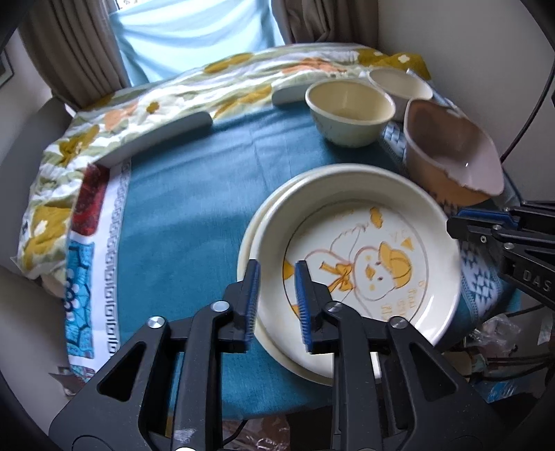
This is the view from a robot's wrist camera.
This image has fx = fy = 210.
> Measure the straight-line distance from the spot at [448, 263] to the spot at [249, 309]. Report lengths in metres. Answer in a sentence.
Taking depth into account, the spot at [448, 263] and the spot at [249, 309] are 0.169 m apart.
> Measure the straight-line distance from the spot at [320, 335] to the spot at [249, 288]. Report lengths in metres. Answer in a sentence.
Taking depth into account, the spot at [320, 335] and the spot at [249, 288] are 0.039 m apart.
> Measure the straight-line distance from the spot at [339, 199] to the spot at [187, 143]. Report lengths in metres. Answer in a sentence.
Taking depth into account, the spot at [339, 199] and the spot at [187, 143] are 0.258 m apart.
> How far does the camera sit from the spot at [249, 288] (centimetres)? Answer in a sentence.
The range from the camera to the spot at [249, 288] is 9.1 cm.
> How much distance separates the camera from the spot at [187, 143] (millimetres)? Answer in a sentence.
In camera coordinates, the spot at [187, 143] has a depth of 315 mm.
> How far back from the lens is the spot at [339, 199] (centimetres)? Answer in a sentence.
The range from the camera to the spot at [339, 199] is 19.5 cm.
